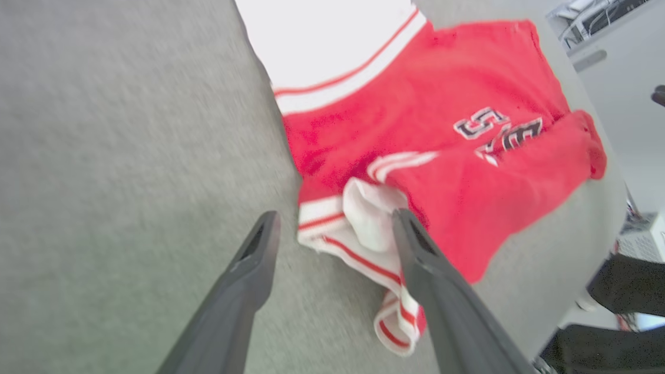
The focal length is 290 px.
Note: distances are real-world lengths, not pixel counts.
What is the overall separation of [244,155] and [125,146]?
64 mm

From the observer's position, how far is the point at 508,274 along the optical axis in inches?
10.30

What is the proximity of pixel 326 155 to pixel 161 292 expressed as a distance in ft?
0.387

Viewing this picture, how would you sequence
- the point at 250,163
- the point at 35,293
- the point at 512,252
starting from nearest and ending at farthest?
1. the point at 35,293
2. the point at 250,163
3. the point at 512,252

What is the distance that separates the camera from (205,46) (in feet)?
0.654

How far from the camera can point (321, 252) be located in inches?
7.19

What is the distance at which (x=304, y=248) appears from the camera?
0.586 feet

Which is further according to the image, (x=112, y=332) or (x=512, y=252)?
(x=512, y=252)

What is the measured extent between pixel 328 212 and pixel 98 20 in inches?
7.63

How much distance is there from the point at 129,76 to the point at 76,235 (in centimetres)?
9.9

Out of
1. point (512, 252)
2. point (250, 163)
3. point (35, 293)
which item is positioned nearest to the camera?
point (35, 293)

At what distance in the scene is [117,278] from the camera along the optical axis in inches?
5.40

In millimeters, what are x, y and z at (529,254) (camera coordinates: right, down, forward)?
(200, 68, 284)

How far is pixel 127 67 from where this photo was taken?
6.79 inches

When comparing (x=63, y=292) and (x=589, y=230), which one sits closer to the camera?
(x=63, y=292)

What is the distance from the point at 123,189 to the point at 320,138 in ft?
0.377

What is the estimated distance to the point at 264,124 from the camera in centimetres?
19.5

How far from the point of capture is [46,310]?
12.4cm

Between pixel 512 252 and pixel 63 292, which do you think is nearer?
pixel 63 292

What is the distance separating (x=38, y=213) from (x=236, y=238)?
0.092 meters

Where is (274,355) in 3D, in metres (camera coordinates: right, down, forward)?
(-0.031, 0.090, 0.156)

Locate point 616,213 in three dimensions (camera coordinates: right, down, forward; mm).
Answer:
(454, 44, 430)

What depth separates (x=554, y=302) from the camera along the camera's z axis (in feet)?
0.960
